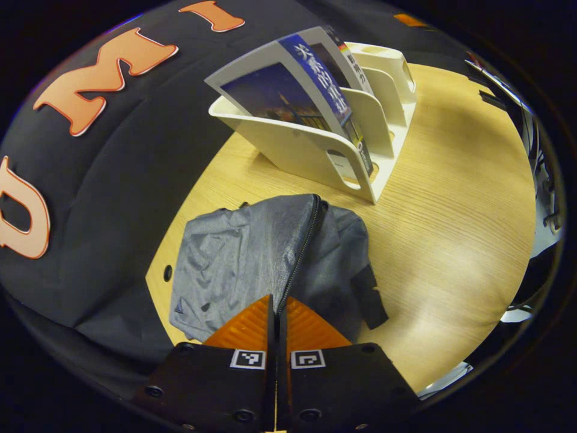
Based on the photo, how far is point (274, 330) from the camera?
3.47 inches

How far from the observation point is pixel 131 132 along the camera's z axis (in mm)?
315

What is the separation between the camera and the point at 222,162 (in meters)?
0.519

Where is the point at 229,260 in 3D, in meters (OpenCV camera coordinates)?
(-0.096, 0.083, 0.299)

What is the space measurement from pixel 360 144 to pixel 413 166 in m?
0.106

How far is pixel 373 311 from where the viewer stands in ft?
0.581

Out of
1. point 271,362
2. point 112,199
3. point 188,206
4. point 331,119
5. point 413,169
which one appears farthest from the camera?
point 188,206

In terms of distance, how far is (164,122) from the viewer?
1.227 ft

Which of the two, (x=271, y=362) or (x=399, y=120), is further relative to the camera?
(x=399, y=120)

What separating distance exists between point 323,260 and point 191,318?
283 mm

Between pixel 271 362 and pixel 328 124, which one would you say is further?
pixel 328 124

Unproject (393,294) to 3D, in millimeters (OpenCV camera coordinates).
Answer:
(129, 104, 189)

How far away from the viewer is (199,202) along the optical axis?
0.497 metres

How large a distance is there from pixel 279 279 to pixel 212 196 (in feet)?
1.333

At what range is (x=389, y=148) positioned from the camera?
0.235 meters

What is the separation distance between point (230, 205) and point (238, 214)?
103mm

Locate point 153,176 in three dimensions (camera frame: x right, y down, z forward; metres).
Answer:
(-0.375, -0.132, 0.431)

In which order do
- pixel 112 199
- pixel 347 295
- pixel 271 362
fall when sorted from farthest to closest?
pixel 112 199, pixel 347 295, pixel 271 362

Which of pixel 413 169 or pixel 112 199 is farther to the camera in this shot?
pixel 112 199

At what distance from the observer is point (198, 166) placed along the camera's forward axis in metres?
0.536

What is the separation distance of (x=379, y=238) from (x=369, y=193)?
0.067 metres

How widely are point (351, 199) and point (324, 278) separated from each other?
0.141 meters

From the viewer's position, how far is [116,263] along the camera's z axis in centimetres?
41.9
